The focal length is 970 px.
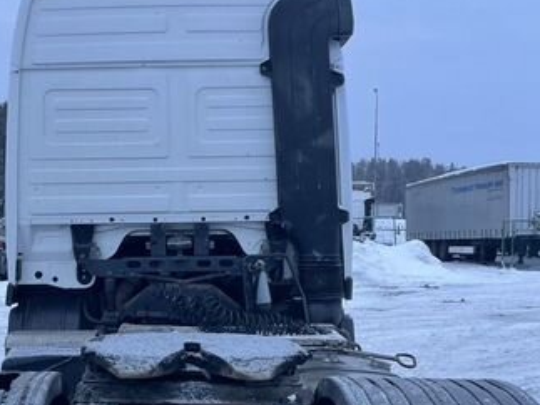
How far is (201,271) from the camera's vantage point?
18.3ft

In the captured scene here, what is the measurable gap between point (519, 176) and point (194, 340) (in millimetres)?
32103

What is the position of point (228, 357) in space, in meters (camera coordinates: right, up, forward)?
(-0.15, -0.57, 3.57)

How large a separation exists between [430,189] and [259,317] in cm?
3895

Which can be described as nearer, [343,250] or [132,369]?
[132,369]

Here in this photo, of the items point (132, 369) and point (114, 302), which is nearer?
point (132, 369)

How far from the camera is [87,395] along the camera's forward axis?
3.66m

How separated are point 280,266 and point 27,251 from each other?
1.49 meters

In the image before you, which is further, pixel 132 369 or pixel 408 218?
pixel 408 218

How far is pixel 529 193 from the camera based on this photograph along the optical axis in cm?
3483

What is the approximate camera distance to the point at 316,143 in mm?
5676

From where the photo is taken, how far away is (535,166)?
34924 millimetres

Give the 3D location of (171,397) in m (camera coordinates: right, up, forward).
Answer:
(-0.36, -0.72, 3.51)

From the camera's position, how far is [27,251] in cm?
560

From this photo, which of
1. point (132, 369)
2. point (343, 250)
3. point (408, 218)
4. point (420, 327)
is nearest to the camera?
point (132, 369)

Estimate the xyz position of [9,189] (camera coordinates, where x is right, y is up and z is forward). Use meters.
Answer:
(-1.54, 0.08, 5.61)

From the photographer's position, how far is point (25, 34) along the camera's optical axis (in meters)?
5.64

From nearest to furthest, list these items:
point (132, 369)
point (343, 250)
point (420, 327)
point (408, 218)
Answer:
point (132, 369) → point (343, 250) → point (420, 327) → point (408, 218)

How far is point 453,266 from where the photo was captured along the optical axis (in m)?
34.9

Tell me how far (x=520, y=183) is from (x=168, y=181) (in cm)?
3047

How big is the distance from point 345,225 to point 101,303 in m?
1.54

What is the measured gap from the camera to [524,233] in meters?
34.6

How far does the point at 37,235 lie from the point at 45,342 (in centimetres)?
77
